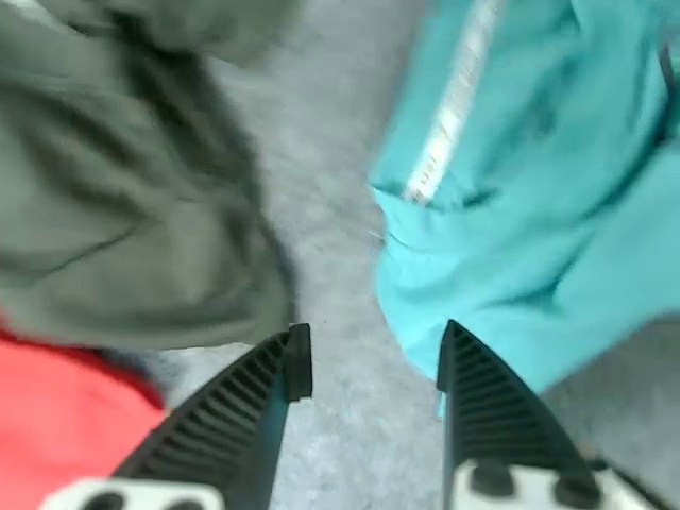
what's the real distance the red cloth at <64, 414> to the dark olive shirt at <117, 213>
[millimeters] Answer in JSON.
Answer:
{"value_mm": 102}
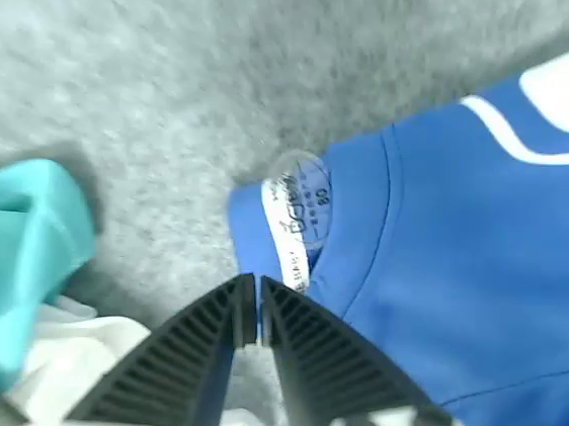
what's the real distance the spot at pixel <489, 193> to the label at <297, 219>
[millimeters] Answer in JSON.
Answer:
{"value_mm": 73}
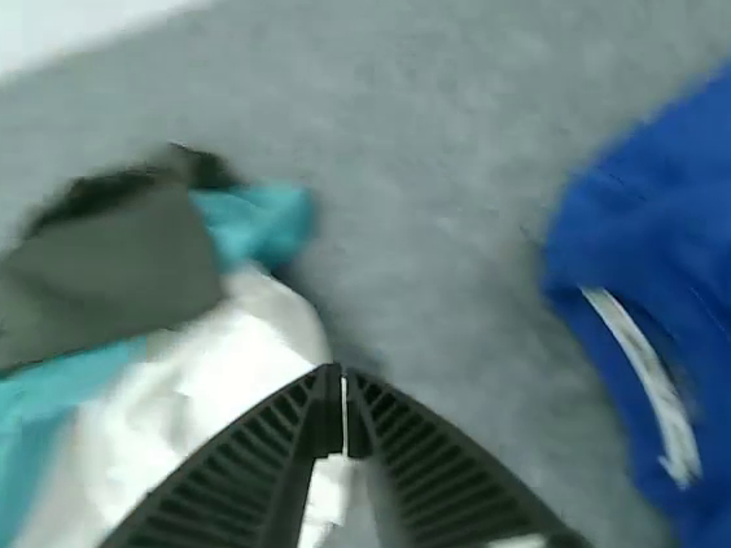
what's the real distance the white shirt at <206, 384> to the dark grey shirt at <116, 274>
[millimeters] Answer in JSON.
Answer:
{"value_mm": 62}
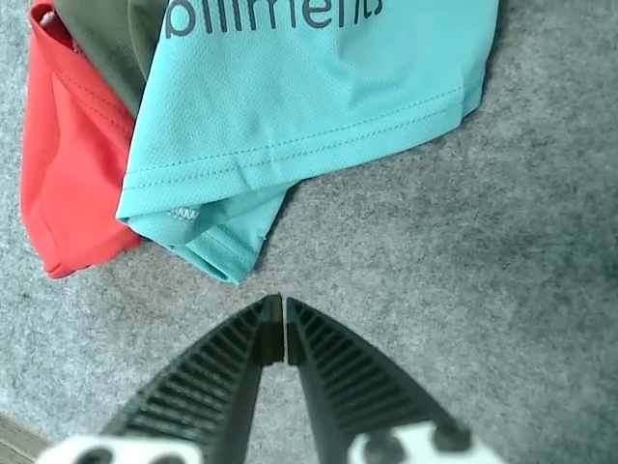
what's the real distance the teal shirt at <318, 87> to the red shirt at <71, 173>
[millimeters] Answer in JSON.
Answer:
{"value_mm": 121}
